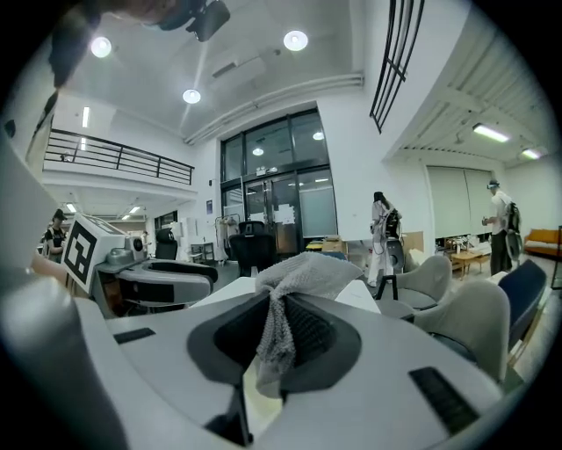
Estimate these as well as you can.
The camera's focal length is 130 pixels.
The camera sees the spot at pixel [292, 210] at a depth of 3.5 meters.
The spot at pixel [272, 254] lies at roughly 1.5 meters from the camera.
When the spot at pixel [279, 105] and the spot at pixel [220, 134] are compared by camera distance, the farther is the spot at pixel [220, 134].
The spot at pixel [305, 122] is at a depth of 3.3 meters.
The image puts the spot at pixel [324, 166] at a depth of 3.2 meters.
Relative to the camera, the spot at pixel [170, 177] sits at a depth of 3.5 meters.
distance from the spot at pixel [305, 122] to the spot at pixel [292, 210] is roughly 2.7 meters
